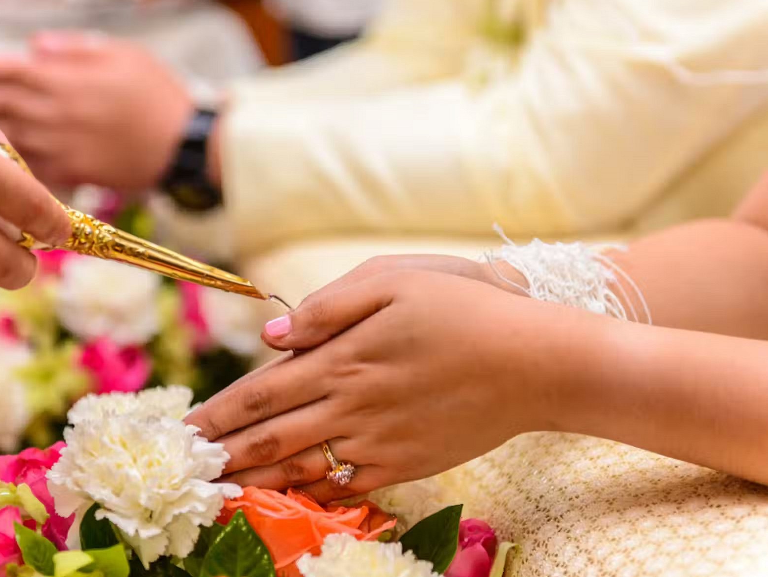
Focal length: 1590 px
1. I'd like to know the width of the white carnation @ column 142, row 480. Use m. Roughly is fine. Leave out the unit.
0.06
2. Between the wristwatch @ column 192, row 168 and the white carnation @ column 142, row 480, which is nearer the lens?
white carnation
